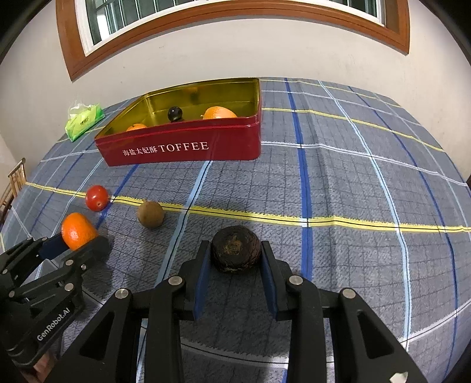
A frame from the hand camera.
Prompt: Any idea how far the dark brown round fruit at (x=151, y=213) is from the dark wrinkled round fruit at (x=236, y=247)? (Unit: inches)
Response: Estimated: 3.2 inches.

Prompt: Compared to 2.4 inches, is the dark wrinkled round fruit at (x=236, y=247) wider? True or false?
Response: False

Prompt: So which is further, the orange fruit at (x=215, y=112) or the dark brown round fruit at (x=151, y=213)?
Response: The farther one is the orange fruit.

Prompt: Range to the tomato at (x=97, y=194)? (Unit: inches)
Response: I'd say 6.3 inches.

